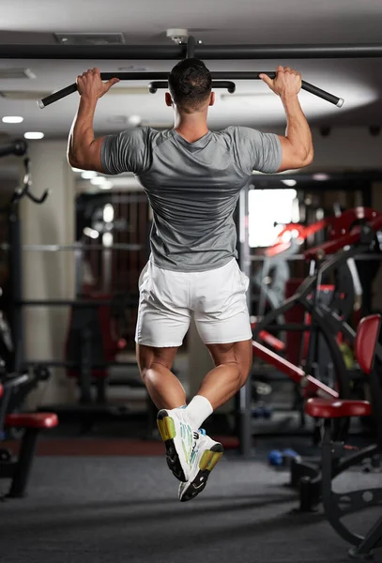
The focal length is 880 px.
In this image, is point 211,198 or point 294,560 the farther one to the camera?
point 294,560

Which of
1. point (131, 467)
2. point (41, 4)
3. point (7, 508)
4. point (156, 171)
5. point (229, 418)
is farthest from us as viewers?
point (229, 418)

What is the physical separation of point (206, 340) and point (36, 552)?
71.9 inches

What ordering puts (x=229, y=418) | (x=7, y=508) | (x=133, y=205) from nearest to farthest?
(x=7, y=508), (x=229, y=418), (x=133, y=205)

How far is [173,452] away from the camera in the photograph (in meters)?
2.54

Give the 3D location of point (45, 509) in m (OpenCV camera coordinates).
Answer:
(-0.80, 1.25, 4.83)

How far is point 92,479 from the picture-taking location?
216 inches

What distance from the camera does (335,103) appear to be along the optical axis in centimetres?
279

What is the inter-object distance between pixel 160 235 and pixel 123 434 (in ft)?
14.7

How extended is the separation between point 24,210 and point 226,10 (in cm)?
415

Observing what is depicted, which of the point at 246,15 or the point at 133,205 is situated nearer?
the point at 246,15

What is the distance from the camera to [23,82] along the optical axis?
179 inches

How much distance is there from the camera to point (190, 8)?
3.63 m

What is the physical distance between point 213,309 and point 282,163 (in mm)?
487

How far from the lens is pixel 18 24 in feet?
12.7

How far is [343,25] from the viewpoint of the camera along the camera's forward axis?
12.9 feet

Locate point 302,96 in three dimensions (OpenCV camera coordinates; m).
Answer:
(0.61, -1.01, 4.80)

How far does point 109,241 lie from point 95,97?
8197mm

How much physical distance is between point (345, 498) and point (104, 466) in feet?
6.85

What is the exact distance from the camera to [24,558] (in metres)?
3.94

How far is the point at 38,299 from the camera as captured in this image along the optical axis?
7418mm

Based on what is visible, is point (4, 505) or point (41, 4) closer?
point (41, 4)

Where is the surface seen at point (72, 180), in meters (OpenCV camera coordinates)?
(-1.01, -0.86, 7.50)
